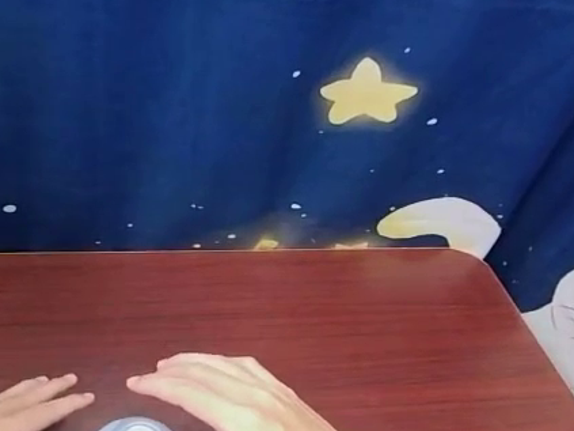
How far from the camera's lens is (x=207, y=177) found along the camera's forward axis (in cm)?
60.6

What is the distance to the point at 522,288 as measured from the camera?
73.3 cm

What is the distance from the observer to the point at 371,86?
0.579m

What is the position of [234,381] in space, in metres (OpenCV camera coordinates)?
(-0.032, 0.113, 0.387)

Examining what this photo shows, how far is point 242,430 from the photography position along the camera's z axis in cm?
35.8

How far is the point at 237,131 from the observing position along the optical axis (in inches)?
22.57

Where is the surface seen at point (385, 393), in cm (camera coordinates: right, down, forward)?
(8.9, 18.1, 59.4)

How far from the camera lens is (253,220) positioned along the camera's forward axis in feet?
2.197

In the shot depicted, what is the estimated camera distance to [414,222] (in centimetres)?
73.2

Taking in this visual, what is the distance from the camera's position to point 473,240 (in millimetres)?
771

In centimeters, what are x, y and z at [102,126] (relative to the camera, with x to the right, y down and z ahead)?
(-15.4, -8.3, 52.8)

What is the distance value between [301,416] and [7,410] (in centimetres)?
18.7

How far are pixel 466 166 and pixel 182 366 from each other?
1.332 feet

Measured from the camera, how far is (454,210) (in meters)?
0.730
